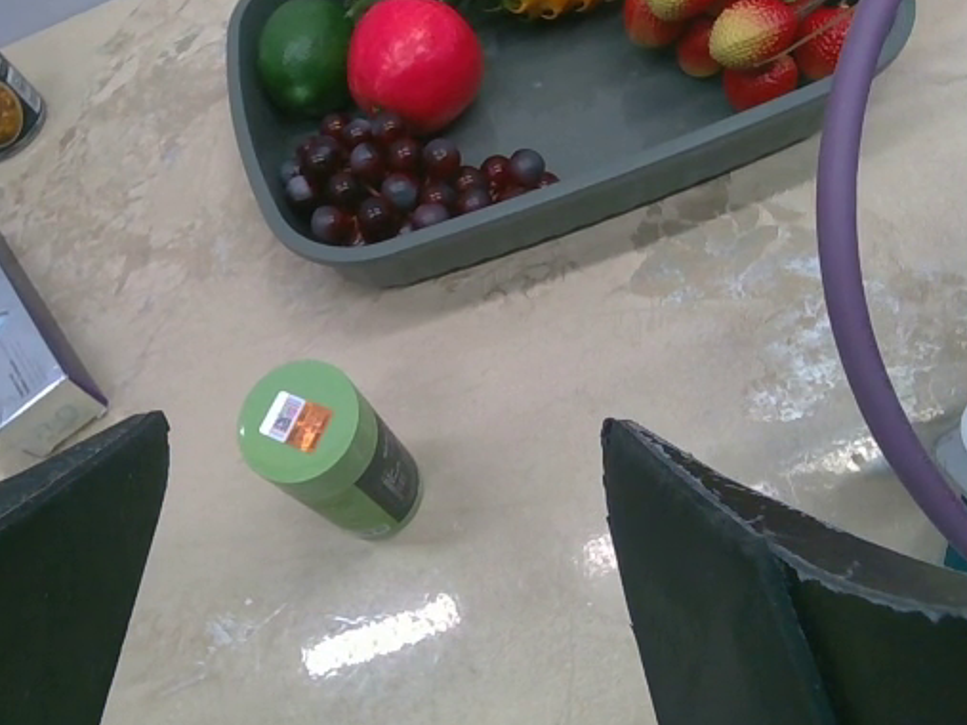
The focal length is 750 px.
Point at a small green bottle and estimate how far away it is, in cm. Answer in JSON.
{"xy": [311, 435], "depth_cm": 27.6}
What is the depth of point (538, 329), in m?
0.392
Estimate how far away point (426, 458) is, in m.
0.373
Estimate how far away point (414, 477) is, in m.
0.351
